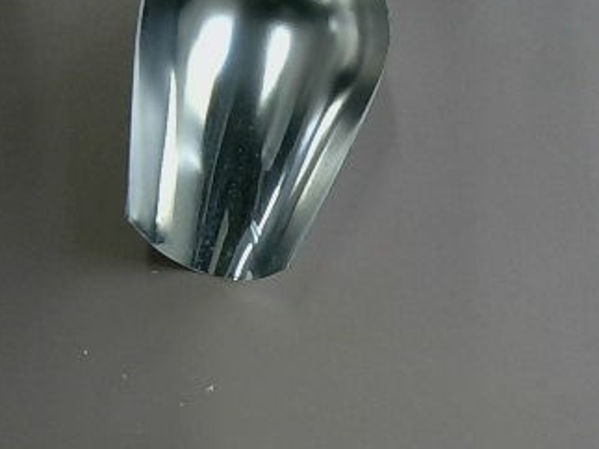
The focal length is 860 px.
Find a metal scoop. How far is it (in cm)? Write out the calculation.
Pixel: (262, 39)
Opposite edges: (137, 37), (386, 51)
Size in the image = sqrt((386 - 137)^2 + (51 - 37)^2) = 249 px
Physical size: about 9.6 cm
Depth = focal length * physical size / size in the image = 860 * 9.6 / 249 = 33.2 cm
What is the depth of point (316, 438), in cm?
36.0
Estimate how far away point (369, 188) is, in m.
0.370
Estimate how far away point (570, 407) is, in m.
0.367
